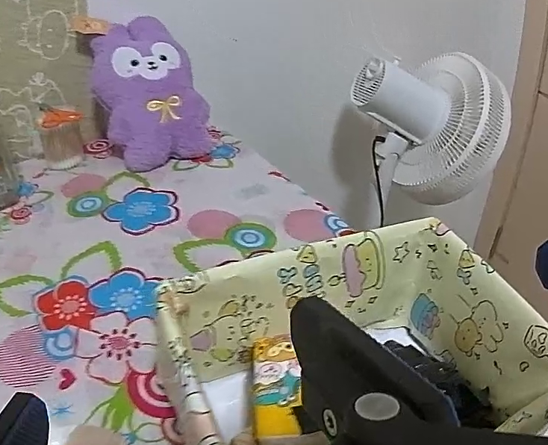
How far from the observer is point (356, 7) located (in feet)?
2.571

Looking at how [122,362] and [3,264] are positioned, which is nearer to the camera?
[122,362]

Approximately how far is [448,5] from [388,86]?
404 mm

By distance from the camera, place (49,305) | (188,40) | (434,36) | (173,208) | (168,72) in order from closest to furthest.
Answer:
(49,305) → (173,208) → (168,72) → (188,40) → (434,36)

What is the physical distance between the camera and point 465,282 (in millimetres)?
272

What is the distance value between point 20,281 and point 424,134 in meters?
0.654

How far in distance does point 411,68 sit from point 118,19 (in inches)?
24.42

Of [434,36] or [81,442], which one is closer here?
[81,442]

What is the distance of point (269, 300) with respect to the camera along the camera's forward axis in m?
0.263

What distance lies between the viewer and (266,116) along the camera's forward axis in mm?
799

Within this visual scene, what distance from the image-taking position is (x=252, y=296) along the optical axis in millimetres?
256

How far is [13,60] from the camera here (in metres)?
0.526

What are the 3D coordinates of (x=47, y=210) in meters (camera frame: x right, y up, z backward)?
(-0.255, 0.017, -0.476)

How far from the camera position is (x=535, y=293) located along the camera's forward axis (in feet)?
3.816

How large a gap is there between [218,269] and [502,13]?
1.146 m

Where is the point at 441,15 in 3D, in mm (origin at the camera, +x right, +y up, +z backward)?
(381, 462, -902)

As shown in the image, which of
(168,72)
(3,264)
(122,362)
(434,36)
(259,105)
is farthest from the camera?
(434,36)

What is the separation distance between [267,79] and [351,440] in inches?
29.72

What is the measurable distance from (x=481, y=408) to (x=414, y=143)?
59.4 cm

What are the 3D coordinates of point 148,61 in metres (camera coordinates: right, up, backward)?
(-0.154, 0.209, -0.547)

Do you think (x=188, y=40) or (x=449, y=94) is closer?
(x=188, y=40)

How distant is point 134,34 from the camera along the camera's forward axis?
1.866 ft

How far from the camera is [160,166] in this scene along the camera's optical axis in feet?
1.854
